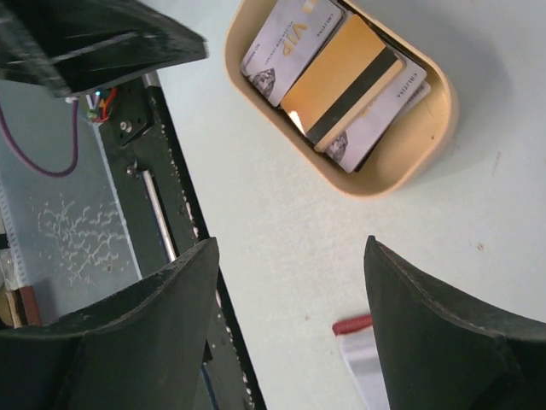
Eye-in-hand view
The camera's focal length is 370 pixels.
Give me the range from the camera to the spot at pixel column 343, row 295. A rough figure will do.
It's about 31 centimetres away.
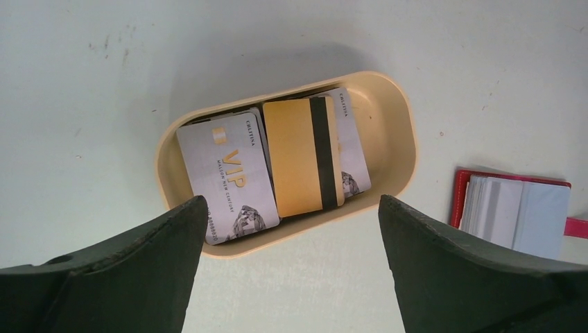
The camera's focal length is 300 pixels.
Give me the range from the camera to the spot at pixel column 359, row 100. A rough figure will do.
It's about 26 centimetres away.
